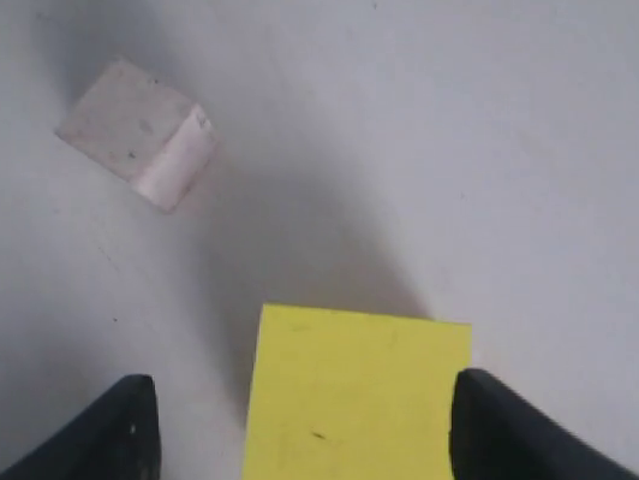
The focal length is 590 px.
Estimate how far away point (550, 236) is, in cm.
23.6
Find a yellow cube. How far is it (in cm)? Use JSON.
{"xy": [354, 424], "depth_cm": 16.7}
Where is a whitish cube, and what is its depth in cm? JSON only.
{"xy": [137, 131], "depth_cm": 22.3}
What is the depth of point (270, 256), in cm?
24.7
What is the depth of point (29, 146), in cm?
27.2
